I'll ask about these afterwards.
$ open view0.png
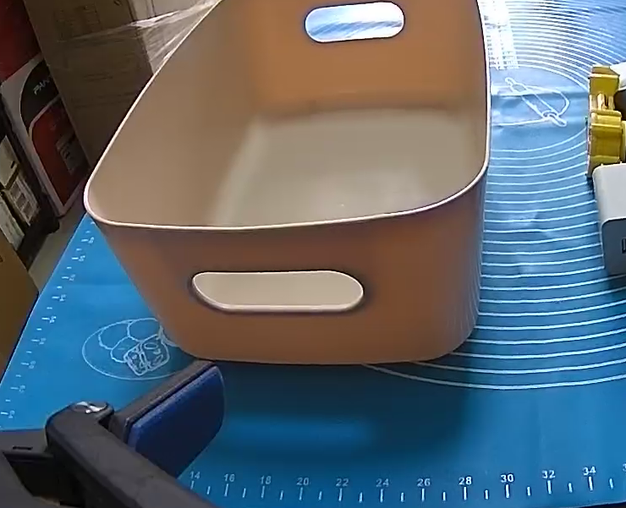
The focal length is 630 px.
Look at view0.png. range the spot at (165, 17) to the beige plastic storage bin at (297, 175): 79.9 cm
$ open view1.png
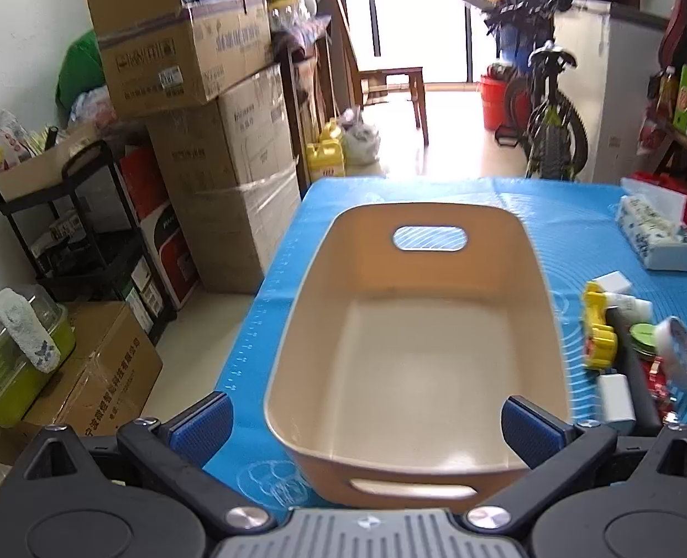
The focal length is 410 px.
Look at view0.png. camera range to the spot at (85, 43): 108.9 cm
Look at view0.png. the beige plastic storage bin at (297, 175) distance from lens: 46.5 cm
